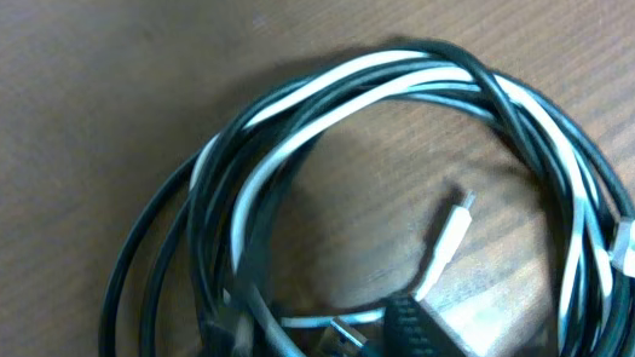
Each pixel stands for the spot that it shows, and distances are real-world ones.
1. What's the as-the-crow-flies distance from pixel 467,47 to pixel 238,321?
about 12 centimeters
2. Give me the depth of pixel 467,47.
about 14 centimeters
3. Find the distance between pixel 379,293 and the camera.
about 13 centimeters
4. camera to pixel 238,321 distance pls
about 8 centimeters
5. Pixel 47,18 is how far from the camera?
about 14 centimeters
6. Could you estimate how far pixel 448,155 is from the camera?
about 14 centimeters
